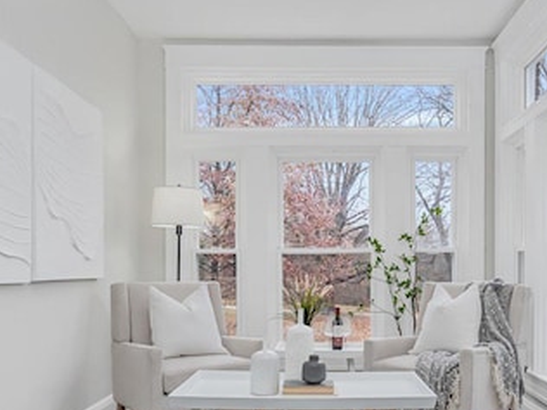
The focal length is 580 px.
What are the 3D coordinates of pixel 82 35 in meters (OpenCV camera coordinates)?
(-1.10, -0.97, 3.60)

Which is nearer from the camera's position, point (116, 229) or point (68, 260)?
point (68, 260)

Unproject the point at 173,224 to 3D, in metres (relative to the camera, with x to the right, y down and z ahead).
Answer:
(-0.66, 0.14, 3.96)

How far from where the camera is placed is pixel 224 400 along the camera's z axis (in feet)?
7.71

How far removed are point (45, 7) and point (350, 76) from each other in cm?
223

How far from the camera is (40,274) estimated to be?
2874 mm

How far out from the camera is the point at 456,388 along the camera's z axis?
287 cm

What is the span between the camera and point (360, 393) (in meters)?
2.44

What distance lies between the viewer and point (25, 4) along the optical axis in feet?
9.62

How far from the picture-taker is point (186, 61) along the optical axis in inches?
182

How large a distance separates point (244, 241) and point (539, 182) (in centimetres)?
218

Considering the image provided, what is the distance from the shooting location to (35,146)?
2894mm

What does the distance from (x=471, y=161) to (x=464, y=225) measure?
496 millimetres

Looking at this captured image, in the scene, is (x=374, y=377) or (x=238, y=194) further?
(x=238, y=194)

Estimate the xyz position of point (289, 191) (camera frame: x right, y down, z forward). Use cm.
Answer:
(14, -10, 466)

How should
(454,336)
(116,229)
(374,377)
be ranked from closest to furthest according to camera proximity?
1. (374,377)
2. (454,336)
3. (116,229)

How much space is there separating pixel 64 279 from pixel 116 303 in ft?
1.43

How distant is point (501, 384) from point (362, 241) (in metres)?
1.82

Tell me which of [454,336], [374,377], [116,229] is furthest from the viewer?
[116,229]

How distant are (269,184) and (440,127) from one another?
1.42 metres

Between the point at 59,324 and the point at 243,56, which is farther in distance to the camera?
the point at 243,56

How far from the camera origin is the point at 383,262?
4.46m

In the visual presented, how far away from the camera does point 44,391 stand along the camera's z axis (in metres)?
2.90
